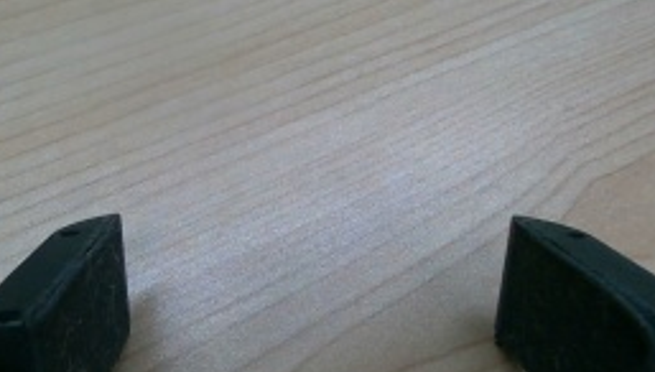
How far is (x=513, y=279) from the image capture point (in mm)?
93

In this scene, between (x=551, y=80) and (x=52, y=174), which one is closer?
(x=52, y=174)

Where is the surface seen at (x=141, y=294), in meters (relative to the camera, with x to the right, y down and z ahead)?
(-0.038, 0.022, 0.109)

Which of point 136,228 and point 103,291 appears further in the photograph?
point 136,228

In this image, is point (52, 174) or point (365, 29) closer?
point (52, 174)

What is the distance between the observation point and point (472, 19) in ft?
0.52

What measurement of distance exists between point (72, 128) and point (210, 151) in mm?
34

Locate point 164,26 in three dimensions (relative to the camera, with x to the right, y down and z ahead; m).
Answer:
(-0.044, -0.043, 0.147)

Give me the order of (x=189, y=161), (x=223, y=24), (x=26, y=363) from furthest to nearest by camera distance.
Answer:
1. (x=223, y=24)
2. (x=189, y=161)
3. (x=26, y=363)

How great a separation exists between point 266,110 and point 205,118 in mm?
15

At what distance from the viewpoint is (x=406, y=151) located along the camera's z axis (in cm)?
13.3

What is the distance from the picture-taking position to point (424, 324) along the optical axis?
112 millimetres

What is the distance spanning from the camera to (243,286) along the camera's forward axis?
11.2 cm

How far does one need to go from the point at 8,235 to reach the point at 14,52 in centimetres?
5.4

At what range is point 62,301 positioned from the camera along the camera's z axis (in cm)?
6.6

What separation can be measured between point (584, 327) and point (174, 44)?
0.11 meters

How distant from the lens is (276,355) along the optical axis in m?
0.10

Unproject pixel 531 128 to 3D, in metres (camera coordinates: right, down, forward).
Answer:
(0.048, -0.013, 0.140)

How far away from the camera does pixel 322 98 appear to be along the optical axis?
0.14 meters

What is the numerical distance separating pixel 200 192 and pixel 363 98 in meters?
0.05

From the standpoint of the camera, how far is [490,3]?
162 mm

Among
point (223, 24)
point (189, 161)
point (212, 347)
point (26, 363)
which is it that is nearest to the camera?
point (26, 363)
